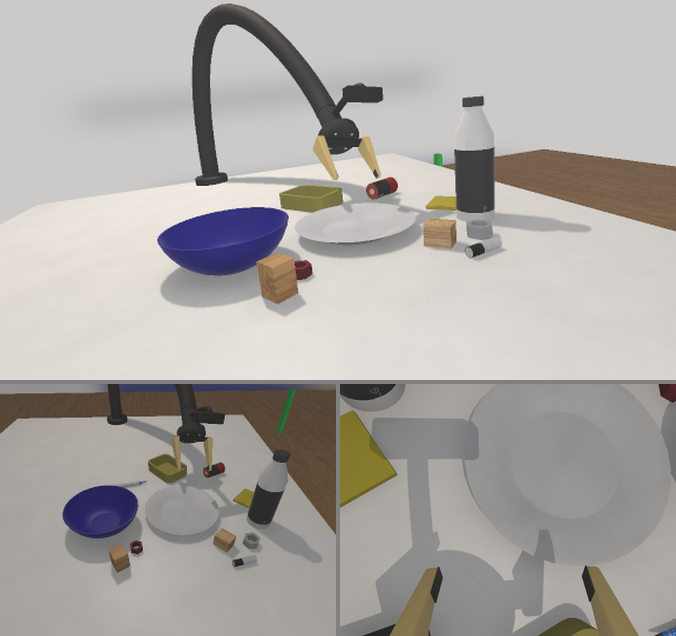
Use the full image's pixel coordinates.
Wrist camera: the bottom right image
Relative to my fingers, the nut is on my right.
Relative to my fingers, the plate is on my right.
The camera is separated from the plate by 21 centimetres.
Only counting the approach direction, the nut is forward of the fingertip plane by 19 centimetres.
